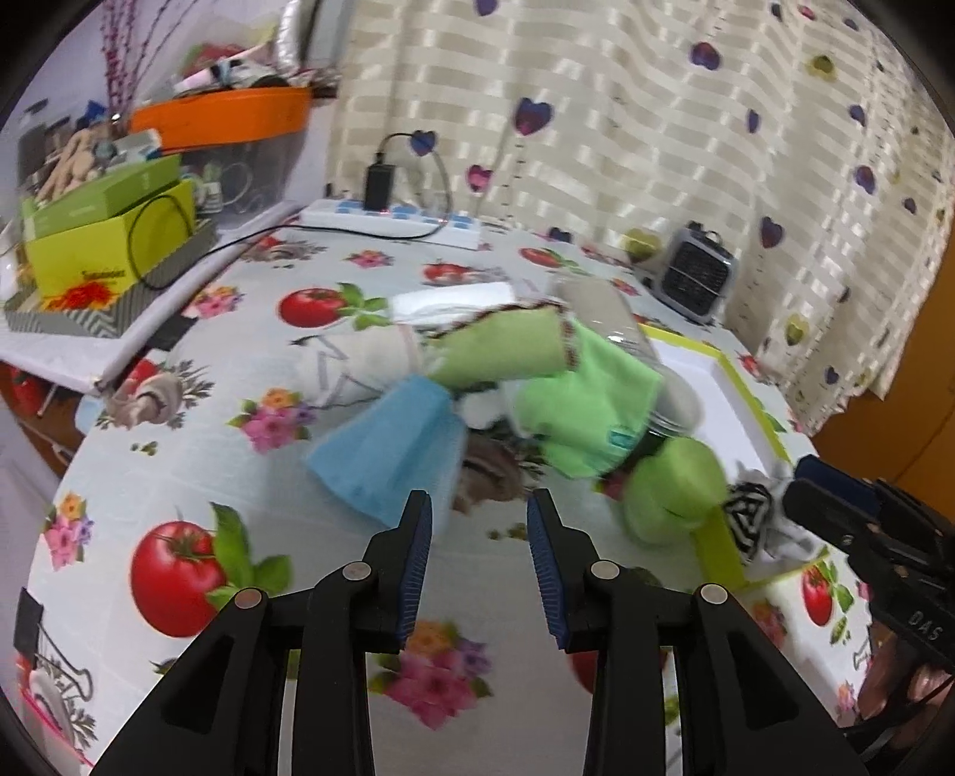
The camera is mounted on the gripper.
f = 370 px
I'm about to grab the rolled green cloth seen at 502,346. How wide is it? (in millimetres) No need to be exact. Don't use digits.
forty-six millimetres

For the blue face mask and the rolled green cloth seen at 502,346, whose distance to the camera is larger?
the rolled green cloth

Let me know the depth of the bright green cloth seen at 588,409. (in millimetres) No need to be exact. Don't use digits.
two hundred thirty-two millimetres

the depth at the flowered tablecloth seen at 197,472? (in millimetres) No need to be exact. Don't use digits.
one hundred seventy-four millimetres

